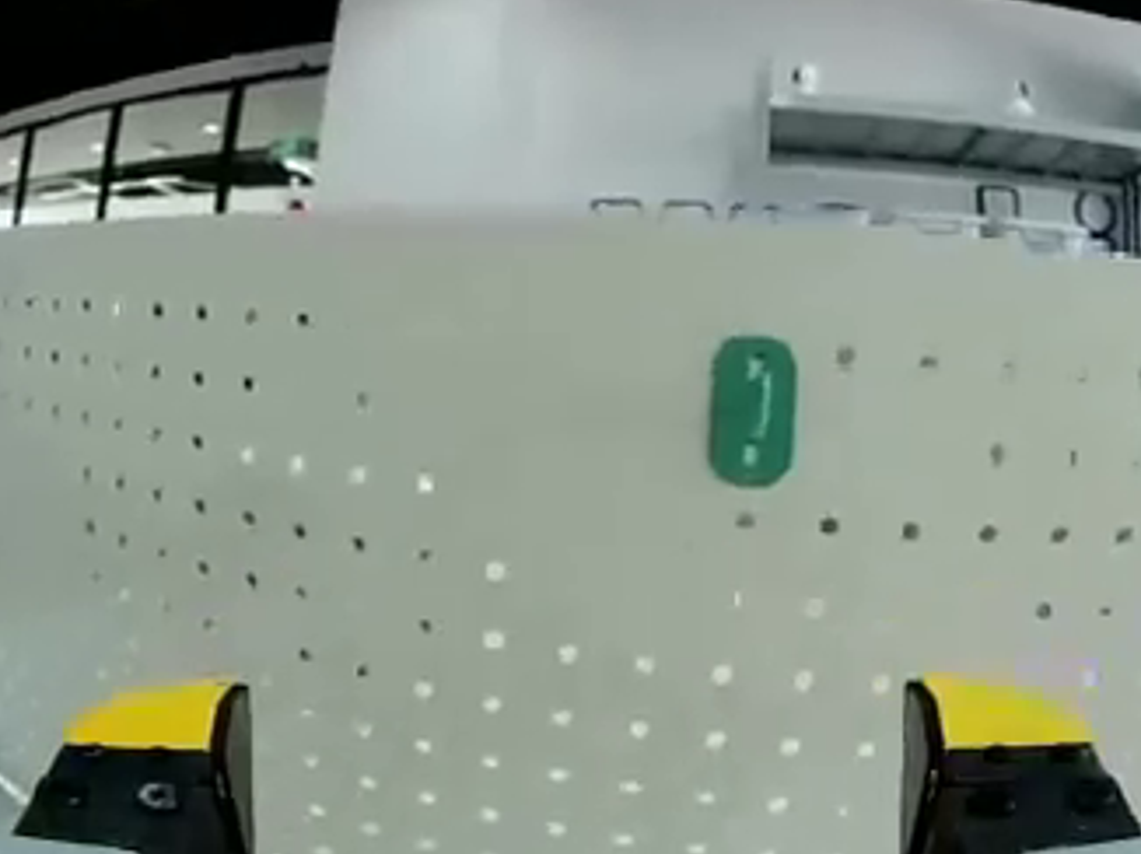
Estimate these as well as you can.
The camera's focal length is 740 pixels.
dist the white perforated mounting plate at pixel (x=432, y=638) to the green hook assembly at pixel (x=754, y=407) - 13.5cm
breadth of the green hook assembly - 2.6cm
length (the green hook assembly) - 4.5cm
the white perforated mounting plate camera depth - 24.1cm
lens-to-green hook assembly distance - 21.5cm
